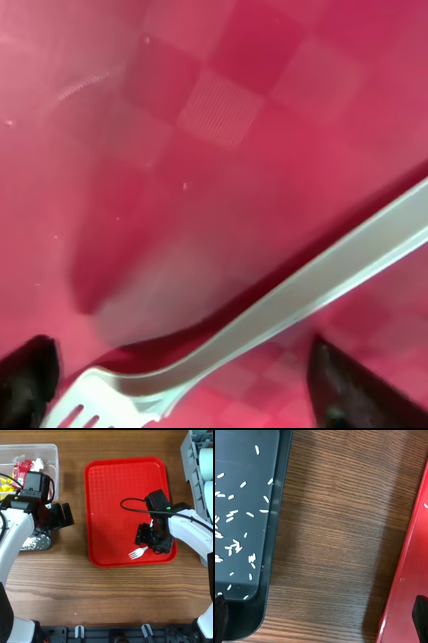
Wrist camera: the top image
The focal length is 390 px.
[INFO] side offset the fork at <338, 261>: right 3.3 centimetres
